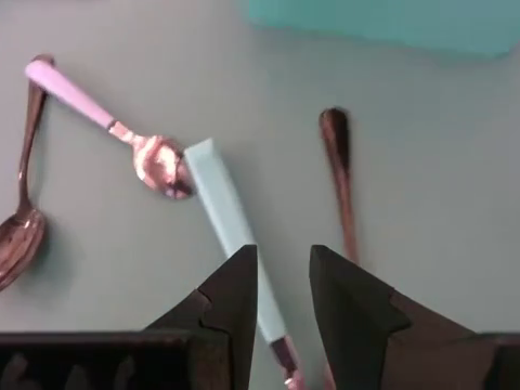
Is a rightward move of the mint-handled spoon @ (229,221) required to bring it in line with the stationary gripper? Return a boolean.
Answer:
true
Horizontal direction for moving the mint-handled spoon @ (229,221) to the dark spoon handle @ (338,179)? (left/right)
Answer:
right
